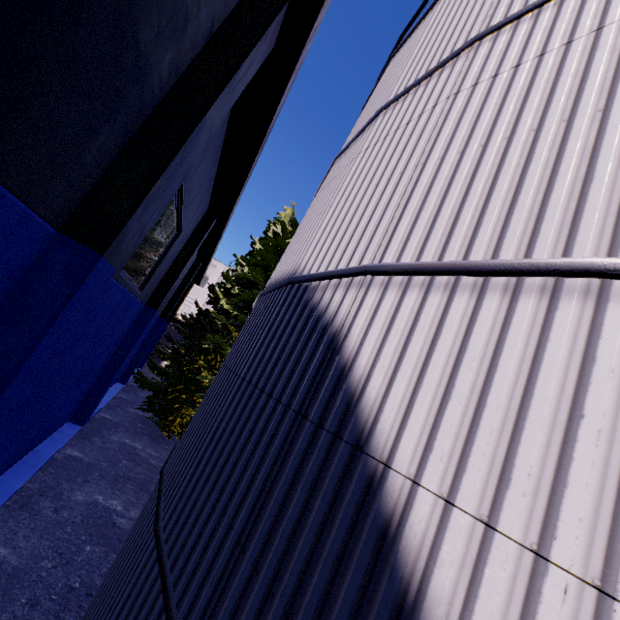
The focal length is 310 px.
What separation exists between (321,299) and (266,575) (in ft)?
7.11

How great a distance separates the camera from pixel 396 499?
5.45ft

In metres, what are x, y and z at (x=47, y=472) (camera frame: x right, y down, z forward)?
(-6.90, 4.27, 8.16)

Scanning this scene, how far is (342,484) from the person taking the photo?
1.91 metres

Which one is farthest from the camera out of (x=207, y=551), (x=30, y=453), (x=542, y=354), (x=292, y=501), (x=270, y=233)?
(x=270, y=233)

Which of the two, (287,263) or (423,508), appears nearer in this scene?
(423,508)

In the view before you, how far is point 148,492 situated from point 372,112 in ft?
38.3

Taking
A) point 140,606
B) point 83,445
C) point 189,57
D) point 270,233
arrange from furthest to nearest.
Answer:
point 270,233 → point 83,445 → point 189,57 → point 140,606

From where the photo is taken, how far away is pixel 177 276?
13.3 metres

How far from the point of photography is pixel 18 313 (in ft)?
11.0

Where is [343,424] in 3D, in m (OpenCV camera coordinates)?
(0.23, 0.78, 2.12)

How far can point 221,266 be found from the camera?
134 ft

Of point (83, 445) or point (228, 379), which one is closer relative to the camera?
point (228, 379)

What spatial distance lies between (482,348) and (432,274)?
686 mm

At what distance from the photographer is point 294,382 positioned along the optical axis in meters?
2.74

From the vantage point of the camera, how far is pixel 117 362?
1220 centimetres

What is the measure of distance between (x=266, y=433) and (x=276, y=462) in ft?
1.10

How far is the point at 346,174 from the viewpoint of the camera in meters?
4.55

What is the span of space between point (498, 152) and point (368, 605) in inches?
121

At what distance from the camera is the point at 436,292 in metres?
2.16

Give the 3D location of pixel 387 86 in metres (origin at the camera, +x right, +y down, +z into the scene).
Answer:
(1.37, -3.93, 5.45)

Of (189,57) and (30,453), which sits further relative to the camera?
(30,453)

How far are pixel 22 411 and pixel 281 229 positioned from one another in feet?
50.1
